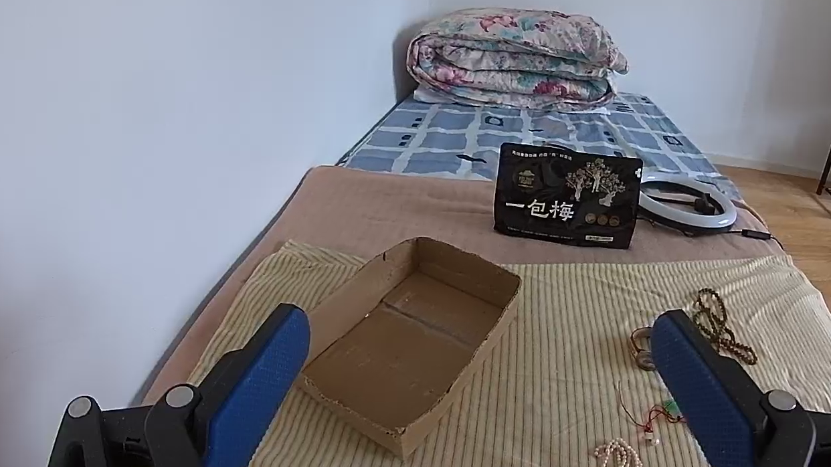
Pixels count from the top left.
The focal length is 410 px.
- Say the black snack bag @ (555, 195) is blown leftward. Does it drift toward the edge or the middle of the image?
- the middle
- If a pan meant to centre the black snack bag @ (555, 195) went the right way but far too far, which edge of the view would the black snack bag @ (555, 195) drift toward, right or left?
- left
